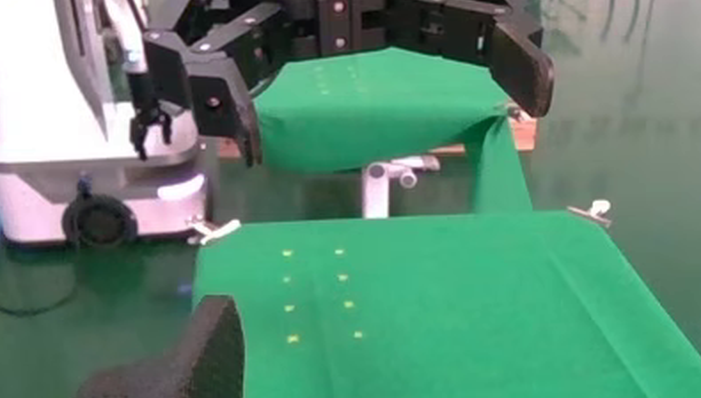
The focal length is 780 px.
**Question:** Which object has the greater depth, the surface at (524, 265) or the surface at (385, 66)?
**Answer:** the surface at (385, 66)

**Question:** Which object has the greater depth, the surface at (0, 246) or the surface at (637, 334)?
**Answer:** the surface at (0, 246)

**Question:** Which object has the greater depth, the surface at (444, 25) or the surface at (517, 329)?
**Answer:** the surface at (517, 329)

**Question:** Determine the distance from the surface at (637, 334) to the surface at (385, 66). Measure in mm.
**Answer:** 1088 mm

